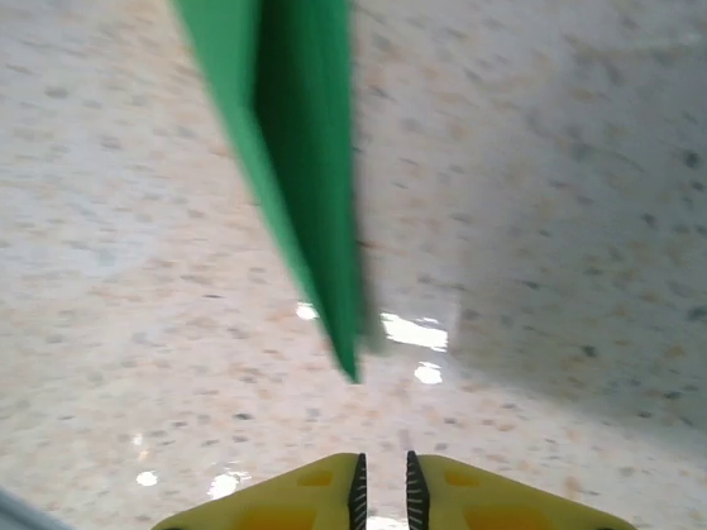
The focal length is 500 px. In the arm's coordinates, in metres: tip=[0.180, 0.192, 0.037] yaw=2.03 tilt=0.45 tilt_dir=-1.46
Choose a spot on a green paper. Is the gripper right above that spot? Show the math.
Green paper: at (270, 42)
Going straight down, the gripper lands at: (441, 398)
Error right in the image ≈ -0.038 m
Error up in the image ≈ 0.081 m
Image right, in the arm's axes = (cos(yaw), sin(yaw)) = (cos(2.03), sin(2.03)) = (-0.443, 0.896)
Image up, in the arm's axes = (-sin(yaw), cos(yaw)) = (-0.896, -0.443)
Move = error right × image right + error up × image up = -0.038 × (-0.443, 0.896) + 0.081 × (-0.896, -0.443) = (-0.056, -0.070) m
Target = tip + move = (0.180, 0.192) + (-0.056, -0.070) = (0.124, 0.122) m
Distance to move = √((-0.056)² + (-0.070)²) = 0.090 m
Lined up (within 0.02 m)? 0.090 ≥ 0.02, so no
